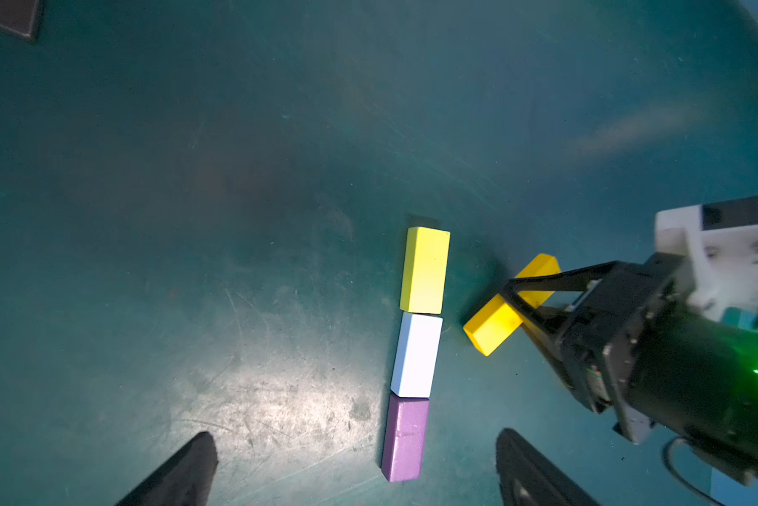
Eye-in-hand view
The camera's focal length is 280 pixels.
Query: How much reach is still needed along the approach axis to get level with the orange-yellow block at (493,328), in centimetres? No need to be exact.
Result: Roughly 12 centimetres
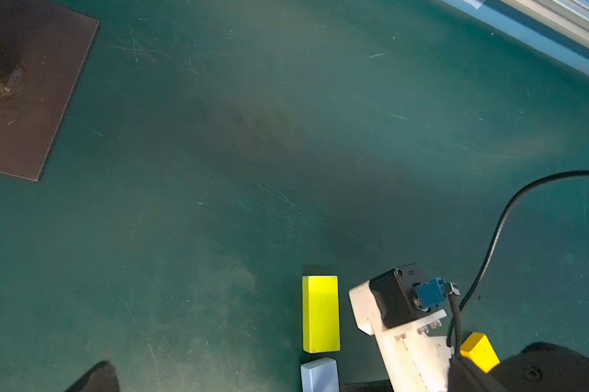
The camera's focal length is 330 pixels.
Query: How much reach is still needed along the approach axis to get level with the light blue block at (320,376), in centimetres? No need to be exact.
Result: Roughly 11 centimetres
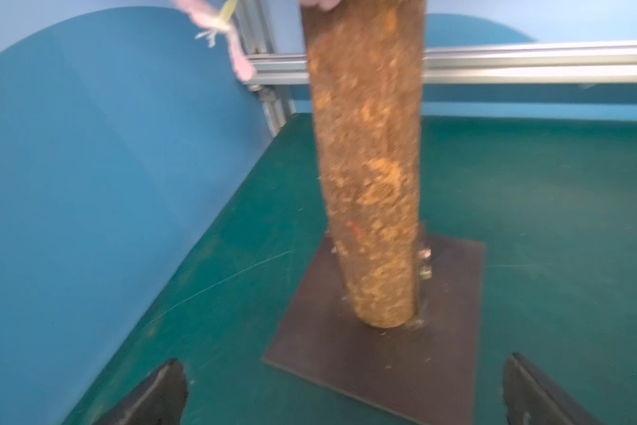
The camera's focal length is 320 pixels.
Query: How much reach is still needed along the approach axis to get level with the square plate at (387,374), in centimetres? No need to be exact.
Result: Roughly 7 centimetres
